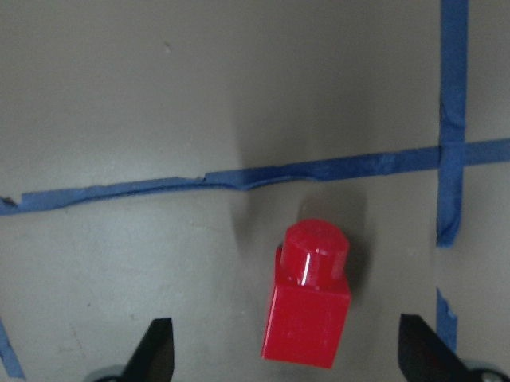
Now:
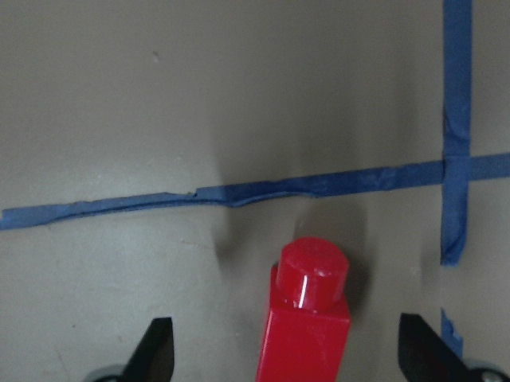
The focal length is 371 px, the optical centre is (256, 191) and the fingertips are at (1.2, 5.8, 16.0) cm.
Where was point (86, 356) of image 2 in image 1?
[100, 333]
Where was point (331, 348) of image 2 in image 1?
[331, 323]
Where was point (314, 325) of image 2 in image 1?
[316, 301]
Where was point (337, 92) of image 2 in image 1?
[341, 83]
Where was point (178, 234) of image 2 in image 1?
[188, 217]
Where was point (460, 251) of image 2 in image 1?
[454, 233]
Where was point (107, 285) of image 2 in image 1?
[120, 265]
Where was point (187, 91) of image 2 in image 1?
[198, 80]
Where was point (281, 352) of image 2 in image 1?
[285, 326]
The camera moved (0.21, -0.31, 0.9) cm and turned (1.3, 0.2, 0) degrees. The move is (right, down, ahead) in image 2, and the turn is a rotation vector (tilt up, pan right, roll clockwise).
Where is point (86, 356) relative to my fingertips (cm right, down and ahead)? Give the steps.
Same point in image 1: (100, 333)
Lens distortion: small
Corrected for the turn = (100, 333) rotated by (-1.3, -0.2, 0) degrees = (97, 343)
Shift in y = 343 − 356 = -13 px
Pixels from centre = 343 − 191 = 152 px
Depth = (focal length × move down − pixels from centre × move ahead) / shift = (371 × (-0.31) − 152 × 0.9) / (-13) = (-115.01 − 136.8) / (-13) = -251.81 / (-13) = 19.4 cm
Right of the camera = (x − centre x) × depth / focal length = (86 − 256) × 19.4 / 371 = -8.9 cm
Down from the camera = (y − centre y) × depth / focal length = (356 − 191) × 19.4 / 371 = 8.6 cm
From the fingertips = (right, down, depth) − fingertips = (-8.9, 8.6, 19.4) − (1.2, 5.8, 16.0) = (-10.1, 2.8, 3.4) cm
Between the fingers? no
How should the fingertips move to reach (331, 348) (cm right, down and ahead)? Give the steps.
Same point in image 1: (331, 323)
Lens distortion: small
Corrected for the turn = (331, 323) rotated by (-1.3, -0.2, 0) degrees = (330, 332)
Shift in y = 332 − 348 = -16 px
Pixels from centre = 332 − 191 = 141 px
Depth = (focal length × move down − pixels from centre × move ahead) / shift = (371 × (-0.31) − 141 × 0.9) / (-16) = (-115.01 − 126.9) / (-16) = -241.91 / (-16) = 15.1 cm
Right of the camera = (x − centre x) × depth / focal length = (331 − 256) × 15.1 / 371 = 3.1 cm
Down from the camera = (y − centre y) × depth / focal length = (348 − 191) × 15.1 / 371 = 6.4 cm
From the fingertips = (right, down, depth) − fingertips = (3.1, 6.4, 15.1) − (1.2, 5.8, 16.0) = (1.9, 0.6, -0.9) cm
Between the fingers? yes
